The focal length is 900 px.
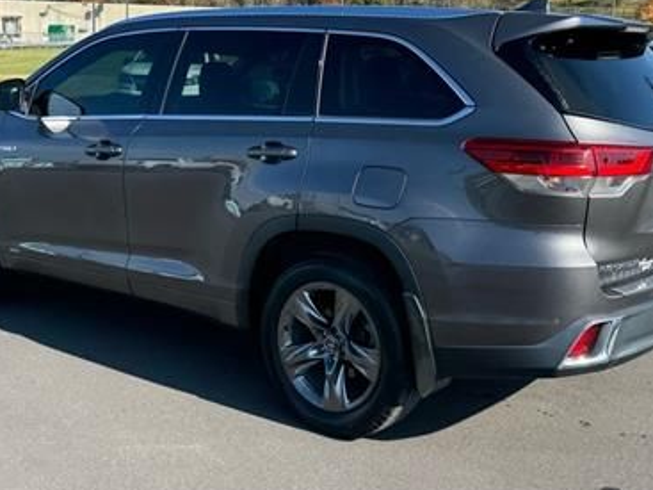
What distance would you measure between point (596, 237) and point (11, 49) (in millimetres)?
63581

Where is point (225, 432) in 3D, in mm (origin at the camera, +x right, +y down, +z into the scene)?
(-451, 826, 4091)

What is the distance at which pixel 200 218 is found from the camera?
4294 mm

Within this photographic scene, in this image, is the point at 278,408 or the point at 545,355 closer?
the point at 545,355

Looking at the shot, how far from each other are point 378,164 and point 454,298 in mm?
618

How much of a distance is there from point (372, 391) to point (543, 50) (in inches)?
62.1

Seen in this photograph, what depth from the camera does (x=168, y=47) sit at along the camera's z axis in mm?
4646

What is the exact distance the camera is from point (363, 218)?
12.0 ft

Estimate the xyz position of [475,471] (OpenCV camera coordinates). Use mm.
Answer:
(603, 908, 3730)

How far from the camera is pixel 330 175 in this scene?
12.4ft

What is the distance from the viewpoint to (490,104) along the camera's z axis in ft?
11.4

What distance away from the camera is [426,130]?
11.8 ft

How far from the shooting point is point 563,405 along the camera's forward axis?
4.40 metres

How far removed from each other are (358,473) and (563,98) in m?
1.69

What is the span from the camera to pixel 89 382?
466 cm

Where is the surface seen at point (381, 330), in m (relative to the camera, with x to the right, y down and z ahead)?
(0.23, 0.35, 3.75)

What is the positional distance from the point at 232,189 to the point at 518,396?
173 centimetres

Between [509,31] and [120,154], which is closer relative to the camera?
[509,31]

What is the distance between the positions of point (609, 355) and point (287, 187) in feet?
4.85

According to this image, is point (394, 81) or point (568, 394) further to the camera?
point (568, 394)

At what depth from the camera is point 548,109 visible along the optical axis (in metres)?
3.40
